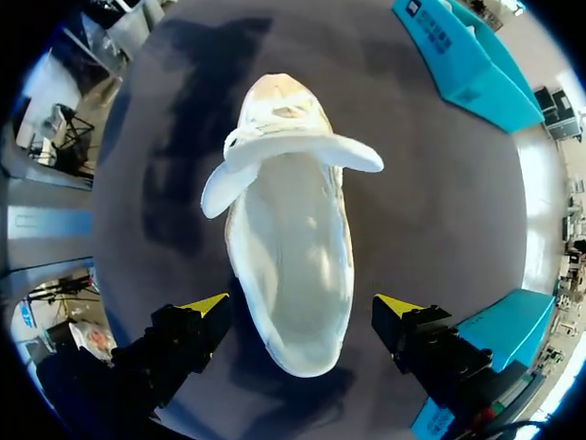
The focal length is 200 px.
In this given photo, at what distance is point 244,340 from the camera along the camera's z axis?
0.723 ft

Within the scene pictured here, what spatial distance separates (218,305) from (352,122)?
0.816 feet

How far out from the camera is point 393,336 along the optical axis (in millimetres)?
74

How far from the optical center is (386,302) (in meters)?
0.089

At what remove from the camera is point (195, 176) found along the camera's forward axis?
0.224 metres

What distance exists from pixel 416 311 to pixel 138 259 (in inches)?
12.59

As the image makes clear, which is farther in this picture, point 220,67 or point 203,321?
point 220,67

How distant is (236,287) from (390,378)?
290mm

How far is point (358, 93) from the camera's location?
23.0cm

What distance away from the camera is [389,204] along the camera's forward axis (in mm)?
227

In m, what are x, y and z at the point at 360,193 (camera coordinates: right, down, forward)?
(0.081, -0.033, 0.227)

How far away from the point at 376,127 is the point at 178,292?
0.343 meters

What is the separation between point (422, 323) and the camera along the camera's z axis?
0.059 metres

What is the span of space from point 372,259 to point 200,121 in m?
0.289

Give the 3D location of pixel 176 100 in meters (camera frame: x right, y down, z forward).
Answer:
(-0.181, -0.184, 0.227)

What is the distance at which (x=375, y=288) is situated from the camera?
8.83 inches

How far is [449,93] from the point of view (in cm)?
21.1

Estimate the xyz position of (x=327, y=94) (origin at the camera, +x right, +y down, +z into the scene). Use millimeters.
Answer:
(45, -171, 230)

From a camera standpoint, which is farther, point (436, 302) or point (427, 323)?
point (436, 302)

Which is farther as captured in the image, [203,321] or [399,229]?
[399,229]

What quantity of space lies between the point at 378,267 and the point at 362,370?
0.167 m
